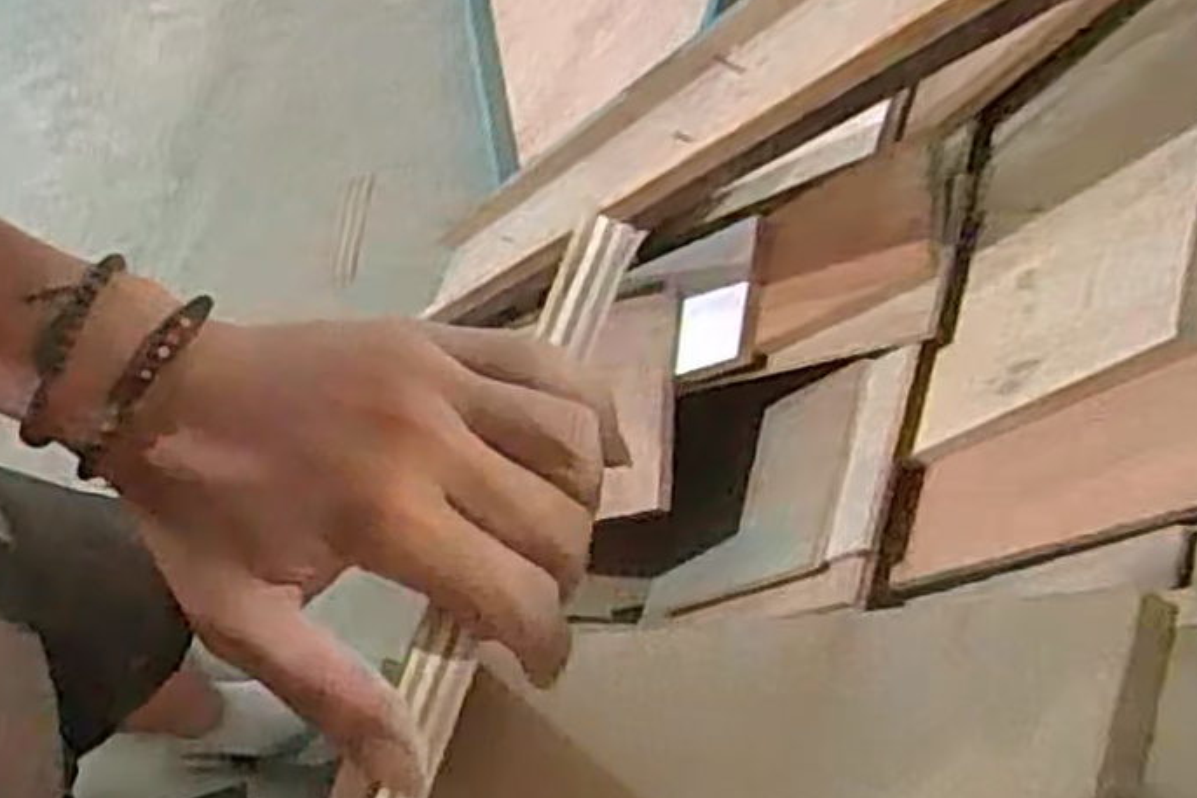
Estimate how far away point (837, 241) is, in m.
1.039
